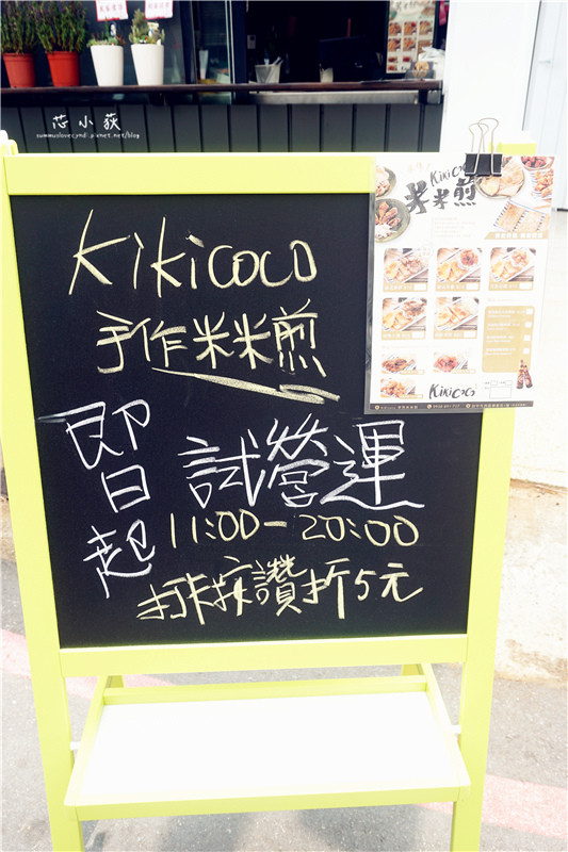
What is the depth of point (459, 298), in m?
0.546
